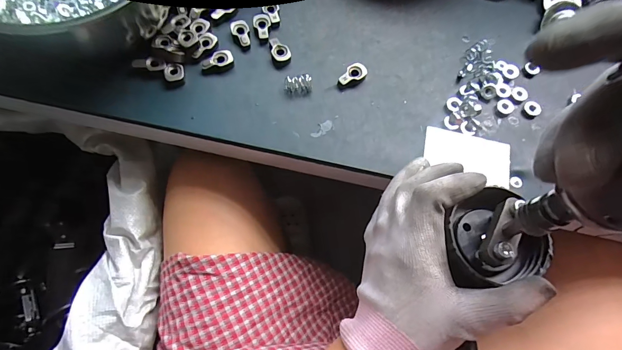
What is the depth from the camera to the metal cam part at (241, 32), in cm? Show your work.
Edge pixels: (241, 20), (241, 47)
Actual size across the view ≈ 2.7 cm
Size in the image = 47 - 20 = 27 px
Focal length ≈ 340 px
Depth = focal length * actual size / size in the image = 340 * 2.7 / 27 = 34.0 cm
